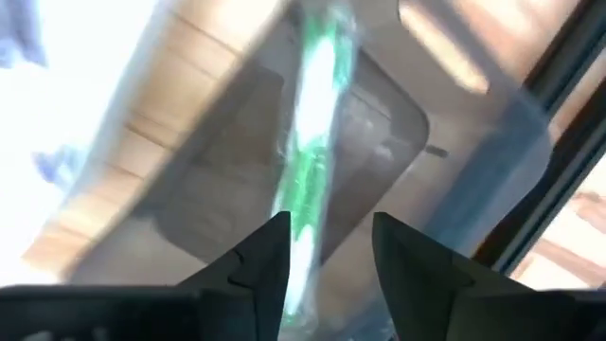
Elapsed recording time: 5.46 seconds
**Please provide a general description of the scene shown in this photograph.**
The photograph is a blurred view of a container holding a long, narrow object with green and white sections. Two dark gripper fingers extend into the view from the bottom edge. A pale item with bluish patches is partly visible on the left.

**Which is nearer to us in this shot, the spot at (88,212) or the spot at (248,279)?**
the spot at (248,279)

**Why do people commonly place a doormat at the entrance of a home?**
People commonly place a doormat at the entrance so that dirt and moisture can be wiped from shoes before entering.

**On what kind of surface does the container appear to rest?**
The container appears to rest on a light brown surface that resembles wood.

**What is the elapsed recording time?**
5.46 seconds

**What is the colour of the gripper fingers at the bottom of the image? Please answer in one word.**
Black

